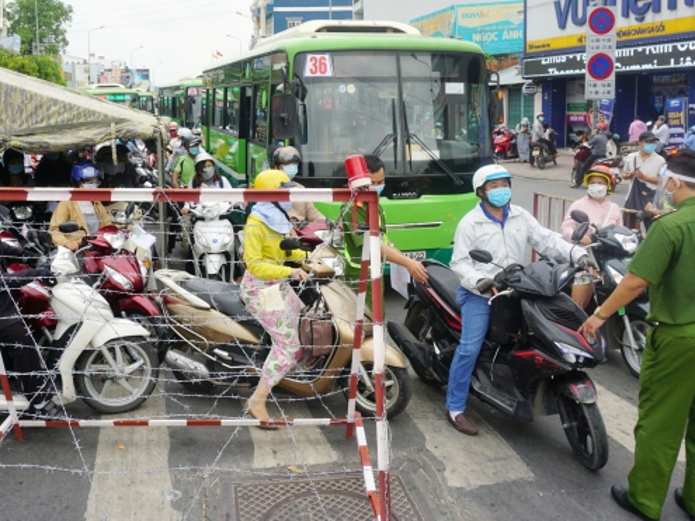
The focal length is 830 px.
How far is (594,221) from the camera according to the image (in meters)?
7.21

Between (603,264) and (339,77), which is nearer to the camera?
(603,264)

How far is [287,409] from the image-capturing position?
576 cm

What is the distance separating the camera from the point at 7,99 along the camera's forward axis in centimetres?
773

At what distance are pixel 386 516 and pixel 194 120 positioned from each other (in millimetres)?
21417

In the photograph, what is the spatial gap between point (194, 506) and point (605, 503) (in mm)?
2188

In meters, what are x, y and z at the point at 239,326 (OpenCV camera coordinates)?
(-0.73, 0.44, 5.56)

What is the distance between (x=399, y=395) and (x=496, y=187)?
1459 mm

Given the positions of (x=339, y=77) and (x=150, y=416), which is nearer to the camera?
(x=150, y=416)

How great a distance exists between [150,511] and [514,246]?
2672mm

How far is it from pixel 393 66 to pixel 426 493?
5.92 m

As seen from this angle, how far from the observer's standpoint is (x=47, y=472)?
4745 mm

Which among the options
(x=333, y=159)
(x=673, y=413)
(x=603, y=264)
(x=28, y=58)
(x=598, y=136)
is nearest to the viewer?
(x=673, y=413)

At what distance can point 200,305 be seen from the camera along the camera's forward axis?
5.59 meters

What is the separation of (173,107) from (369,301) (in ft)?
89.7

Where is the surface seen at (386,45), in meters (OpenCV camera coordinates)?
(0.44, -2.43, 9.37)

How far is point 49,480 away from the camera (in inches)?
183

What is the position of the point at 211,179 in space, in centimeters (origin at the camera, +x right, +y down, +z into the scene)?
(-166, -99, 1008)

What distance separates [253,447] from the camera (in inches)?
202

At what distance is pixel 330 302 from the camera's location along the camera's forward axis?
17.1ft

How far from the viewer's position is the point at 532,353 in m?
4.85

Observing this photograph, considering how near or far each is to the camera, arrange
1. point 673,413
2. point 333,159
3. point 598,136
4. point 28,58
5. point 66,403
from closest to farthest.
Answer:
point 673,413 < point 66,403 < point 333,159 < point 598,136 < point 28,58

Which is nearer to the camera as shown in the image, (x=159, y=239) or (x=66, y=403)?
(x=66, y=403)
